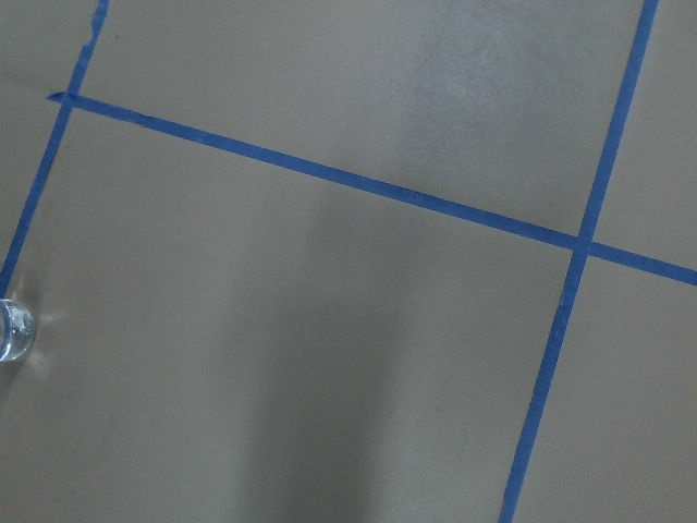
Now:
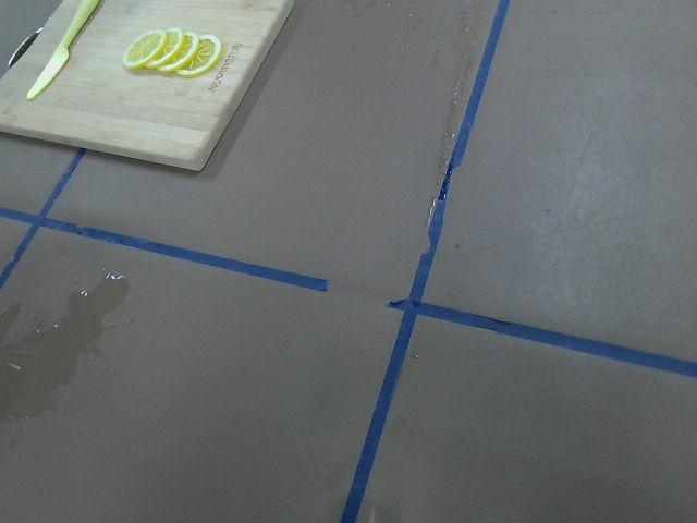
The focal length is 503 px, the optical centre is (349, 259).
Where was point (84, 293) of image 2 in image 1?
out of view
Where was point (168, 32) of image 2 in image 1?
out of view
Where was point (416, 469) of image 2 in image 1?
[59, 244]
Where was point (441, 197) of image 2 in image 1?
out of view
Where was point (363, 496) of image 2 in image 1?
[14, 266]
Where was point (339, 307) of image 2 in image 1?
[1, 99]
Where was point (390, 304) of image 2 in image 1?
[49, 96]
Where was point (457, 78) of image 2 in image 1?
out of view
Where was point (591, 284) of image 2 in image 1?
[229, 82]
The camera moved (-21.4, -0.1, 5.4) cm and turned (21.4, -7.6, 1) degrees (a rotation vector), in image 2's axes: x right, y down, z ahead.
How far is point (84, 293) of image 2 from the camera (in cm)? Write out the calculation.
Same point in image 1: out of view, so can't triangulate
Estimated depth ≈ 46.0 cm
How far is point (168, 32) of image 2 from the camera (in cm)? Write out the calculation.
Same point in image 1: out of view, so can't triangulate
Estimated depth ≈ 55.9 cm
